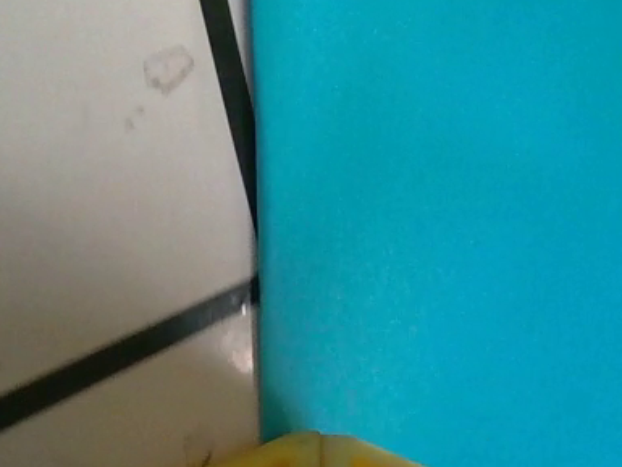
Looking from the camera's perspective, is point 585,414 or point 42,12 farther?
point 585,414

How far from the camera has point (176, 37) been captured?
0.075m

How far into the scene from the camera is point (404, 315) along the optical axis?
4.13 inches

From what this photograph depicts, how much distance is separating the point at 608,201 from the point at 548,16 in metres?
0.045

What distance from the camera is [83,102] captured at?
6.9 cm

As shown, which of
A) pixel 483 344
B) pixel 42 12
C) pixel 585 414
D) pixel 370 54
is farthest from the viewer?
pixel 585 414

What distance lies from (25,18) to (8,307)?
30 millimetres

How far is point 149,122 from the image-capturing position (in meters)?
0.074

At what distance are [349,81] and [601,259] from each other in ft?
0.273

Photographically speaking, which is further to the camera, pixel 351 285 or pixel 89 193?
pixel 351 285

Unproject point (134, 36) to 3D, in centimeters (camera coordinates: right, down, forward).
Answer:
(-2.0, -2.2, 7.2)

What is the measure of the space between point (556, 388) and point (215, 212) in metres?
0.093

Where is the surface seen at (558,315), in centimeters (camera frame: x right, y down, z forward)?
(5.2, 1.7, 13.4)

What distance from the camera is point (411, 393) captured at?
108 mm

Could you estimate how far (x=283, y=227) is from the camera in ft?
0.287

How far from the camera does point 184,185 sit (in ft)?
0.255

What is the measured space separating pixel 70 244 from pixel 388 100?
0.051m

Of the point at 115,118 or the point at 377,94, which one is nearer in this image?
the point at 115,118

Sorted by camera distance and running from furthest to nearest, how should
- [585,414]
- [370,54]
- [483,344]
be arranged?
[585,414] > [483,344] > [370,54]

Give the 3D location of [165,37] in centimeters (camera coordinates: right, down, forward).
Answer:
(-1.7, -2.3, 7.4)

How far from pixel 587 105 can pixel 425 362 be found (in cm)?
6.5

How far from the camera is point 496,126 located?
0.114m

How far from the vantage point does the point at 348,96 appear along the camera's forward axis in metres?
0.092
